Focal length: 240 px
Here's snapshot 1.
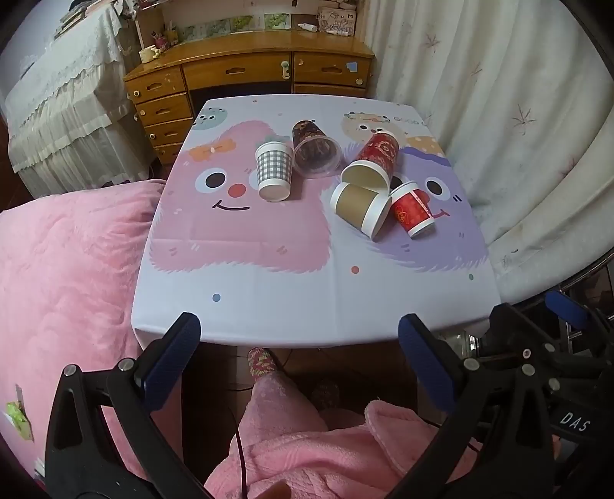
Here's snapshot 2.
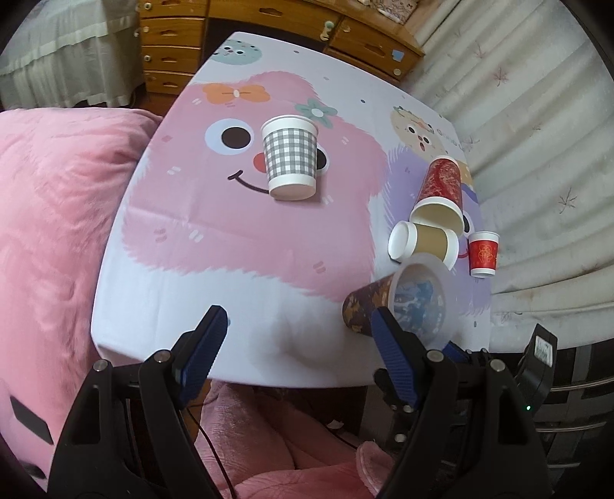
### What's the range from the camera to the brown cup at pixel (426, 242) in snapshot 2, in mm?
The camera sees the brown cup at pixel (426, 242) in snapshot 2 at a depth of 308 mm.

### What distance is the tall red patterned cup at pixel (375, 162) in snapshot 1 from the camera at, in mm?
Seen from the camera, the tall red patterned cup at pixel (375, 162) in snapshot 1 lies at a depth of 445 mm.

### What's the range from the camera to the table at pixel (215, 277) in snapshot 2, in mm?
The camera depth at the table at pixel (215, 277) in snapshot 2 is 263 mm.

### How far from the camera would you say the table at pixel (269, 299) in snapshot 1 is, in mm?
The distance from the camera to the table at pixel (269, 299) in snapshot 1 is 412 mm.

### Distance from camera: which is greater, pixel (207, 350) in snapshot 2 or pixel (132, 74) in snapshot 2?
Looking at pixel (207, 350) in snapshot 2 and pixel (132, 74) in snapshot 2, the one further back is pixel (132, 74) in snapshot 2.

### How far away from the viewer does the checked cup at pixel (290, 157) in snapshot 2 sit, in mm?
The checked cup at pixel (290, 157) in snapshot 2 lies at roughly 266 mm from the camera.

